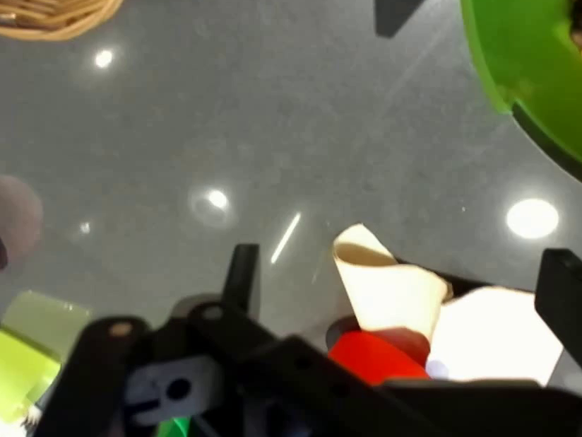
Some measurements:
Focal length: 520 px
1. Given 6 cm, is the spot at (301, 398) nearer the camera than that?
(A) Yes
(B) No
B
